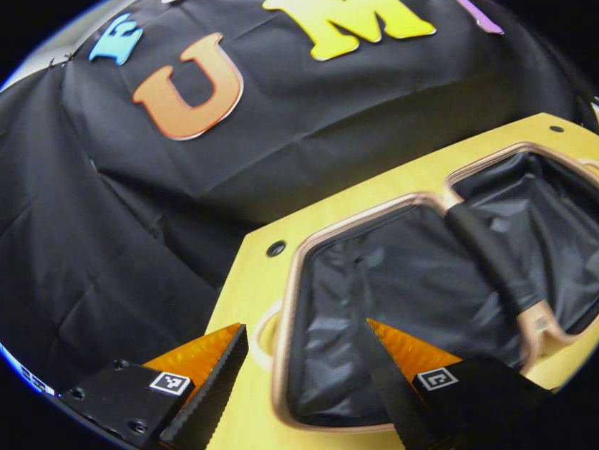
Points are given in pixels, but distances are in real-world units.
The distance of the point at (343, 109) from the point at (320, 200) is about 26.0 cm.
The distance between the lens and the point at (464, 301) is 15.4 cm.
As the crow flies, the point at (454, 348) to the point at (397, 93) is 51.9 cm.
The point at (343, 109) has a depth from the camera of 42.4 cm.
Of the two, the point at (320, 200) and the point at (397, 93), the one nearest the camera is the point at (397, 93).
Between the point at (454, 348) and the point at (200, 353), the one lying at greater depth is the point at (454, 348).
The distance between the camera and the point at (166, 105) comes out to 43.5 cm.
